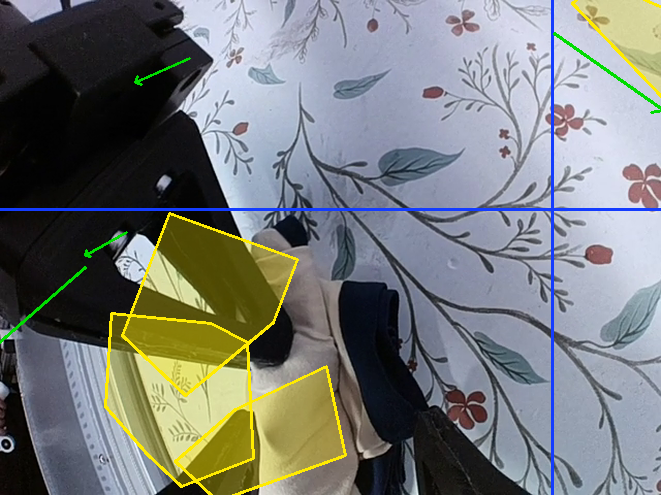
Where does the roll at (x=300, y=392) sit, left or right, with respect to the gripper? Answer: left
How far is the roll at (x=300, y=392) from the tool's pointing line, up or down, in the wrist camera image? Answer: up 0.1cm
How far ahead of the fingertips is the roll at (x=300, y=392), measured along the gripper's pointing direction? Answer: roughly 1.2cm
